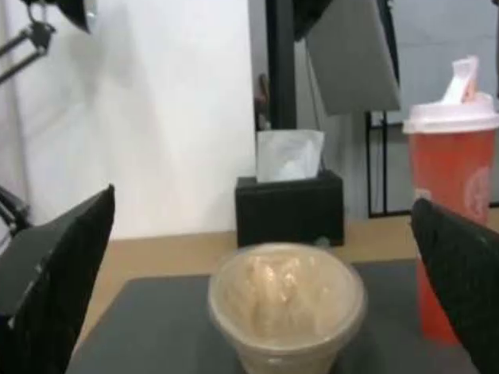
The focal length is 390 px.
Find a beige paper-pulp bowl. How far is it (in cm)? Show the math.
Position in the image: (284, 314)
Endpoints: (242, 368), (322, 248)
Size in the image = sqrt((322 - 242)^2 + (368 - 248)^2) = 144 px
Physical size: about 16.0 cm
Depth = focal length * physical size / size in the image = 390 * 16.0 / 144 = 43.3 cm
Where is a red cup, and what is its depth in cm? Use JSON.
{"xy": [455, 180], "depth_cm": 36.6}
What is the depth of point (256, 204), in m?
0.706
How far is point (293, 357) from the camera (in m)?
0.297
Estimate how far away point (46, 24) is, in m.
0.692
